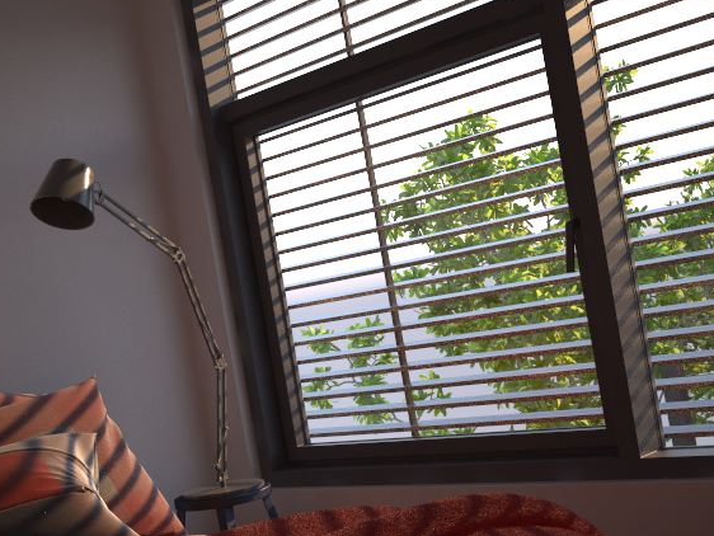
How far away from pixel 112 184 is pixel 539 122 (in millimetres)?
1587

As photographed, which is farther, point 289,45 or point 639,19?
point 289,45

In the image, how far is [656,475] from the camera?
3.18m

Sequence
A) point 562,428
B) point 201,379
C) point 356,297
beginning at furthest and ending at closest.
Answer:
point 201,379, point 356,297, point 562,428

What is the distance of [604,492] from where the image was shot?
3.23m

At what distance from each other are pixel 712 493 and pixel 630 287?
62cm

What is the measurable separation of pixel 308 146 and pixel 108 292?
2.93 ft

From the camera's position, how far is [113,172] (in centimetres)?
413

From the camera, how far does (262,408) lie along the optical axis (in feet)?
13.7

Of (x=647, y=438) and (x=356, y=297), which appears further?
(x=356, y=297)

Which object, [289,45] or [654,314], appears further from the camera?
[289,45]

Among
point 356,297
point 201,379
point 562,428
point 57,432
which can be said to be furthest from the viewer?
point 201,379

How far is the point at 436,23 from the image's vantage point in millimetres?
3608

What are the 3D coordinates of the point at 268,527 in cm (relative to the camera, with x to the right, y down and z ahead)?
(-18, 52, 221)

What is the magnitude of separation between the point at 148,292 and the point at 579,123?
5.71ft

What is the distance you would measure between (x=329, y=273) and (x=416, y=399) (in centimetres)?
56

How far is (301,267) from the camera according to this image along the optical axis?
4.15 metres

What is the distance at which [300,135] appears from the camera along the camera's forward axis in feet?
13.5

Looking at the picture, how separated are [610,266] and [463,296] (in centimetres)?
59

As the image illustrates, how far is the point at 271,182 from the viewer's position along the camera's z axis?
4.21 metres

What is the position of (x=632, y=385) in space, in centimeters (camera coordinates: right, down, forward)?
(77, 33, 324)

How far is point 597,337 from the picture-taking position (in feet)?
11.0

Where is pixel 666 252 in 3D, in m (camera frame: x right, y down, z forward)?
(0.86, -0.04, 3.25)
